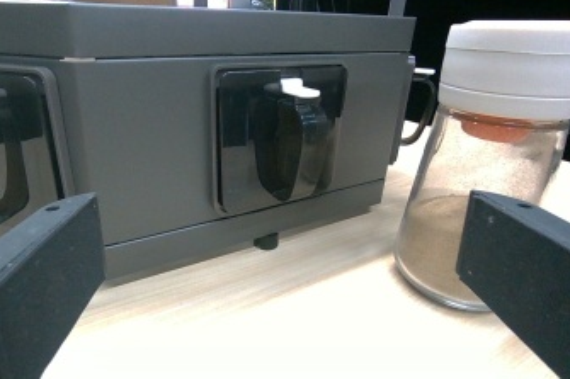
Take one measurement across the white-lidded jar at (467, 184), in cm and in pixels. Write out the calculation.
Real size ≈ 13.3 cm
Edge pixels: (423, 291), (536, 21)
Size in pixels = √((536 - 423)² + (291 - 21)²) = 293 px
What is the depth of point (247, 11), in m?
0.175
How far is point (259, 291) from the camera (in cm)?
20.0
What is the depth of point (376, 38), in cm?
21.7
